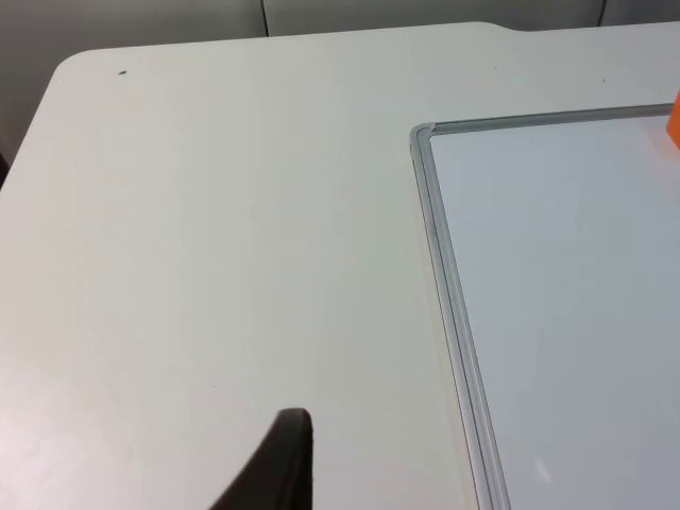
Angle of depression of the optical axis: 47°
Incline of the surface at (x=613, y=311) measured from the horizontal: 1°
